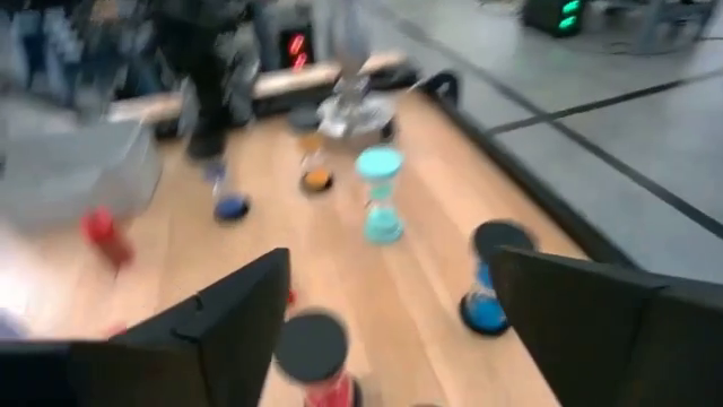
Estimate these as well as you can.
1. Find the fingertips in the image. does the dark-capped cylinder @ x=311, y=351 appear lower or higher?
lower
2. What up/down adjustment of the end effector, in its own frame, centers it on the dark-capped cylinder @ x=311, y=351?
down by 103 mm
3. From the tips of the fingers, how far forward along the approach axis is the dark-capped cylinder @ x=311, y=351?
approximately 77 mm
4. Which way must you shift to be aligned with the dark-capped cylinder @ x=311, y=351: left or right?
left
